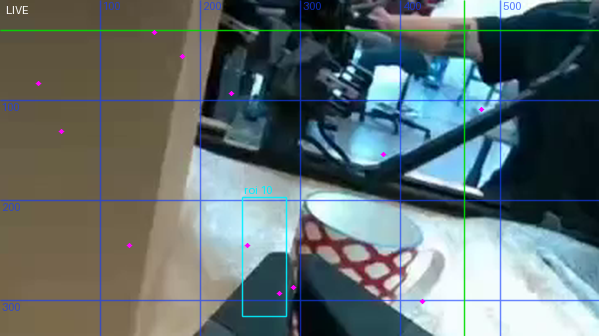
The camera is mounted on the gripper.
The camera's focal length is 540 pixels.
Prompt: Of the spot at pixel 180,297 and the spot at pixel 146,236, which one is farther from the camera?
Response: The spot at pixel 180,297

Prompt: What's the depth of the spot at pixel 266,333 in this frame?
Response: 0.069 meters

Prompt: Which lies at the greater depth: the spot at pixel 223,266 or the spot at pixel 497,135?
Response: The spot at pixel 497,135

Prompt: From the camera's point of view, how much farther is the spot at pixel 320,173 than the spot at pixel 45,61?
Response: 0.561 meters

